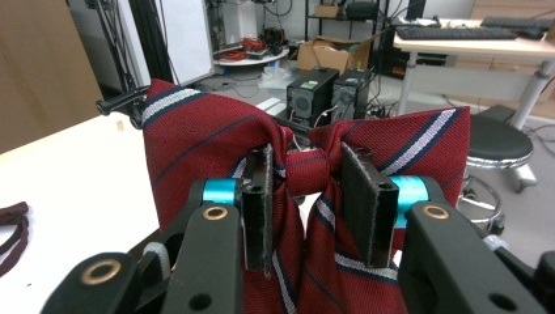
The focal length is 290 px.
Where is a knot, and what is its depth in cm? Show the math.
Location: (306, 164)
Endpoints: (287, 176), (328, 169)
Size in the image = √((328 − 287)² + (176 − 169)²) = 42 px
Actual size ≈ 1.5 cm
Distance from the camera = focal length × actual size ÷ size in the image = 290 × 1.5 ÷ 42 = 10.4 cm
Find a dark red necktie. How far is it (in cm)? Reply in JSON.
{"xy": [204, 127], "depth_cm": 9.9}
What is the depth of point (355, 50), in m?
2.279
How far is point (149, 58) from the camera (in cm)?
128.0
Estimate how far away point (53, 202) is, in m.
0.410
